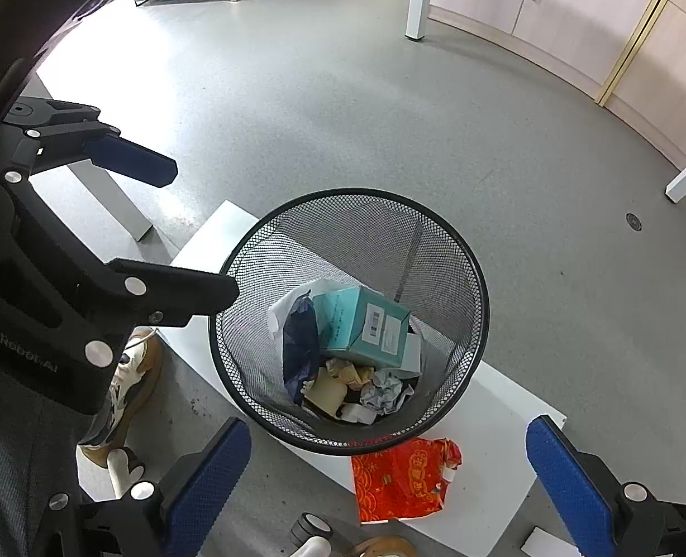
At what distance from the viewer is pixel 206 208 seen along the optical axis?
715 mm

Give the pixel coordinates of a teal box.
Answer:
[366,323]

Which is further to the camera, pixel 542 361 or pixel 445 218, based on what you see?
pixel 445 218

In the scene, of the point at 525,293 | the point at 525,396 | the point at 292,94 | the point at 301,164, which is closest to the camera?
the point at 525,396

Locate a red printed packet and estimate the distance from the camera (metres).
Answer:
(402, 478), 0.424 metres

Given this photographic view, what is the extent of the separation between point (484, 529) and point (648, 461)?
0.408 meters

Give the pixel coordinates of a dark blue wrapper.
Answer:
(299, 341)

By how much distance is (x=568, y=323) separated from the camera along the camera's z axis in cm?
56.2

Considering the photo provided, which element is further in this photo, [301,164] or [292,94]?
[292,94]

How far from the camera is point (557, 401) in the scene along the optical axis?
0.500 metres

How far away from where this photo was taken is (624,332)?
54.5 cm

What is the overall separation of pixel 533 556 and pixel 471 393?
1.099 ft

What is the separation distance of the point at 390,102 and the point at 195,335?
738mm

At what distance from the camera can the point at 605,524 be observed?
4.1 cm

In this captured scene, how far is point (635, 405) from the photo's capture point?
47.7 centimetres

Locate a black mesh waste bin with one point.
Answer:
(455, 263)

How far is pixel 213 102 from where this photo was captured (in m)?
0.902

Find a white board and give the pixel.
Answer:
(488, 431)

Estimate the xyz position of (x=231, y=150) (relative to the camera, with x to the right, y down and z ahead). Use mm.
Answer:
(-282, -323, 791)

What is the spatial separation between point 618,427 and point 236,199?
92.7 centimetres

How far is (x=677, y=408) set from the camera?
456 millimetres

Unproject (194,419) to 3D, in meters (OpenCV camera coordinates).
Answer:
(-0.266, 0.233, 0.522)
